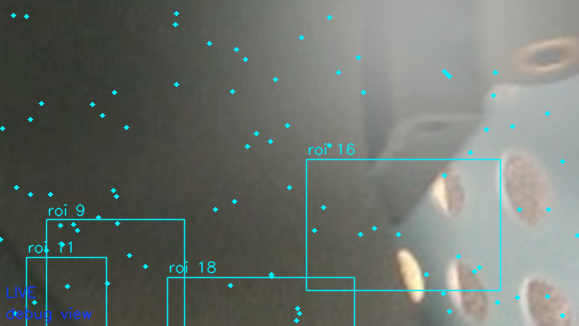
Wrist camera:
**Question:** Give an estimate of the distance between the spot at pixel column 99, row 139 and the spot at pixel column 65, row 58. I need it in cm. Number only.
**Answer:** 0.9

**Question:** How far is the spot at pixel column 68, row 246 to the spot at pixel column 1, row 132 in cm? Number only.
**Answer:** 1.3

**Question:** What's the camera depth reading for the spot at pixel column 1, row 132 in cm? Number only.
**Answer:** 6.8

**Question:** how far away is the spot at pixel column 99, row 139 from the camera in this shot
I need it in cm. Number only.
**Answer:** 6.9

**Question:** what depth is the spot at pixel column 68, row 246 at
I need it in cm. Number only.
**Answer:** 6.9

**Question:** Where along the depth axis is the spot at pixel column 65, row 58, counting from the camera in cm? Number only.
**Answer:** 6.9

